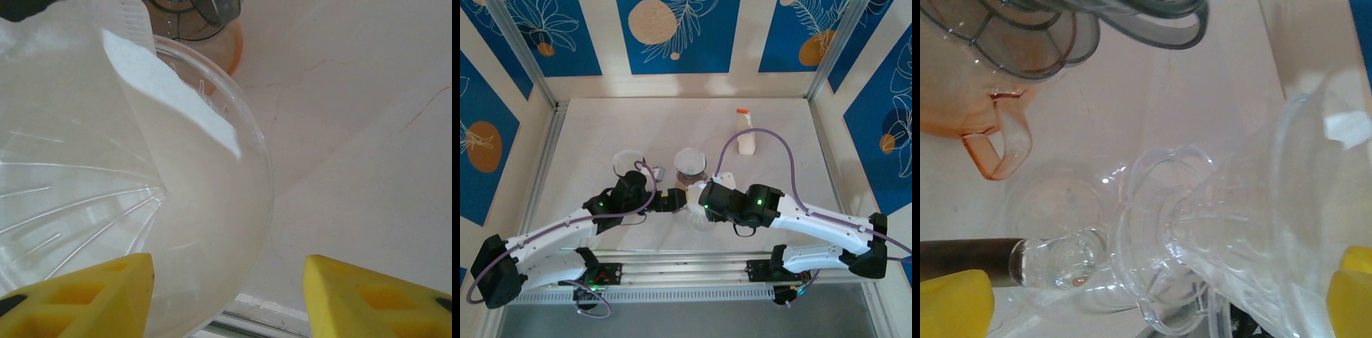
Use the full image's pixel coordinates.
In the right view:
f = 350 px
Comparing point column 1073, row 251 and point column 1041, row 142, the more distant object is point column 1041, row 142.
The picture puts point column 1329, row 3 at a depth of 579 mm.
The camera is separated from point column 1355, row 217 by 148 mm.
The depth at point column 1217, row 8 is 486 mm.
